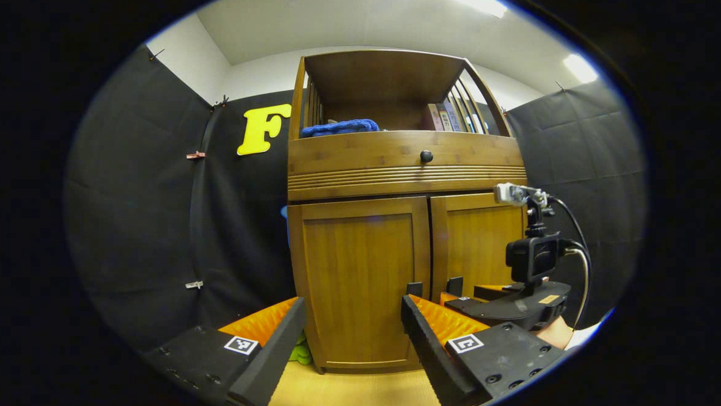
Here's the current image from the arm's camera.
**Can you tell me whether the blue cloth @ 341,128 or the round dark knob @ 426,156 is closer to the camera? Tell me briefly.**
Going with the round dark knob.

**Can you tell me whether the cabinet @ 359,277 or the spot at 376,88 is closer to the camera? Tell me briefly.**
Going with the cabinet @ 359,277.

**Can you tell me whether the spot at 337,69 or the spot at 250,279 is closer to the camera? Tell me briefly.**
Going with the spot at 337,69.

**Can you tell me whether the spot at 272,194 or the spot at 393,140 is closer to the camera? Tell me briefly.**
Going with the spot at 393,140.

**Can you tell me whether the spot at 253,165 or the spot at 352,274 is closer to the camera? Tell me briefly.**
Going with the spot at 352,274.

